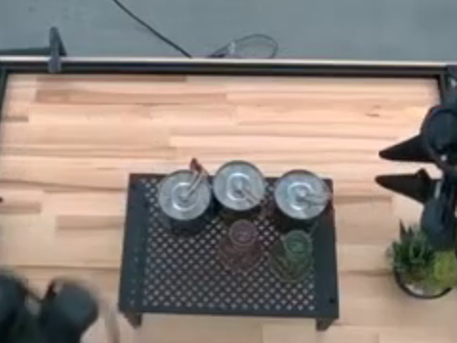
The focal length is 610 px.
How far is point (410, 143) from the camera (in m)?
0.669
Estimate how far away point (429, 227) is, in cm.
58.1
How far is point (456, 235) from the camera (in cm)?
59.5
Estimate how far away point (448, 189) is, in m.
0.618
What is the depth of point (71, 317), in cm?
67.3
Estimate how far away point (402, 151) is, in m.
0.683
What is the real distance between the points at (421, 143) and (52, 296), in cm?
44.7
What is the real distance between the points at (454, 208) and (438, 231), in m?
0.033
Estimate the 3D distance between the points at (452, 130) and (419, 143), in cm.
10.1
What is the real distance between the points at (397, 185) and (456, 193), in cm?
6.3
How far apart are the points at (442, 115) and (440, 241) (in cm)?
12.2
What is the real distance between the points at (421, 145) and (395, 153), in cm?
3.3
